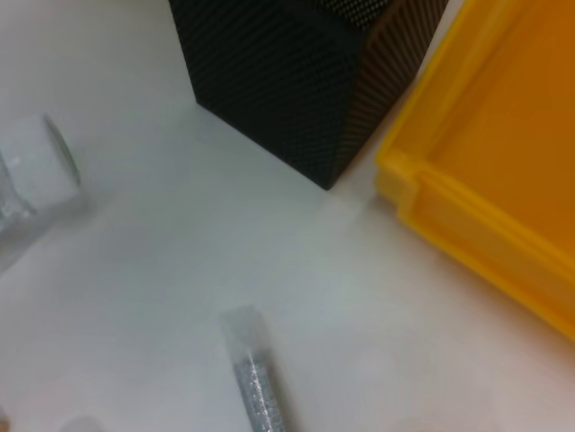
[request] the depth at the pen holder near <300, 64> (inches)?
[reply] About 6.6 in
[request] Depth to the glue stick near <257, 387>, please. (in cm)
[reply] About 21.2 cm
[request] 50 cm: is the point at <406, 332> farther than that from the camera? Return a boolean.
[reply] False
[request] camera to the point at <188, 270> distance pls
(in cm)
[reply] About 23.2 cm
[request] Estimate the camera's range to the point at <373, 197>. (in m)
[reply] About 0.243 m
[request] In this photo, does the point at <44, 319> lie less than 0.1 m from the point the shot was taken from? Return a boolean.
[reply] False
